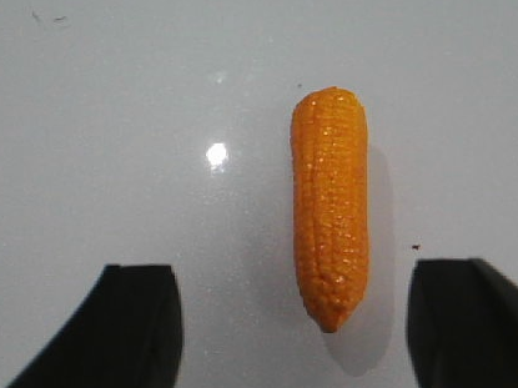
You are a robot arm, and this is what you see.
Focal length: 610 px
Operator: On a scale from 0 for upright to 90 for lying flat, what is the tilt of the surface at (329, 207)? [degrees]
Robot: 84
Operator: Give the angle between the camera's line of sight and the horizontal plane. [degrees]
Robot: 63
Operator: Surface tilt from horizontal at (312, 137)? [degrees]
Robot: 20
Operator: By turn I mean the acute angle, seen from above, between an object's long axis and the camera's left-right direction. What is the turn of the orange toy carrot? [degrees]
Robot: 88
